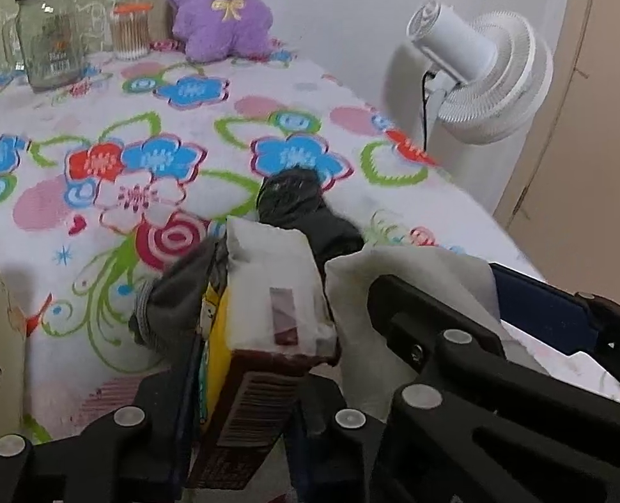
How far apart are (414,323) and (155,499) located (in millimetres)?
75

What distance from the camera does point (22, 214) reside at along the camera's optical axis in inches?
9.06

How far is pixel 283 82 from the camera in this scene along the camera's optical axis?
0.428 metres

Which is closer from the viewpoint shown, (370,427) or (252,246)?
(370,427)

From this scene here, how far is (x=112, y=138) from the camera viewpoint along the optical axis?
1.014ft

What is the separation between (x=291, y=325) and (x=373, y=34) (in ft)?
2.539

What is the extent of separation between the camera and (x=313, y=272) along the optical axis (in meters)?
0.091

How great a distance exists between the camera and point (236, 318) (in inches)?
2.85

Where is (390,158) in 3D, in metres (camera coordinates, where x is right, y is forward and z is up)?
(0.071, 0.331, 0.079)

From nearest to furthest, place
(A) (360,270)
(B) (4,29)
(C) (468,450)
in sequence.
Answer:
(C) (468,450), (A) (360,270), (B) (4,29)

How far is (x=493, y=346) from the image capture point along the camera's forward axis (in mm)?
81

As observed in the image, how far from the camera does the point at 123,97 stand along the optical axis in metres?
0.370

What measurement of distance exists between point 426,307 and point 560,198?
122.1 cm

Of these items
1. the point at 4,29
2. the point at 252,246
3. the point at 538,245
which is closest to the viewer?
the point at 252,246

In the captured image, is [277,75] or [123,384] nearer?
[123,384]

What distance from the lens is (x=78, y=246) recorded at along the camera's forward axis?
8.60 inches

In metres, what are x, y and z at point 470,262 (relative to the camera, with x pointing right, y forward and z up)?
(0.060, 0.138, -0.004)

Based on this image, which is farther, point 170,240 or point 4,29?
point 4,29

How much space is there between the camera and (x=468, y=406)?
0.195ft

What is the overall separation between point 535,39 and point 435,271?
0.667m

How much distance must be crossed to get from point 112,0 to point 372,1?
1.548ft

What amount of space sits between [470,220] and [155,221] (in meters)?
0.230

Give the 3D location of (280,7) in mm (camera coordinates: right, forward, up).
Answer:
(-34, 582, 418)
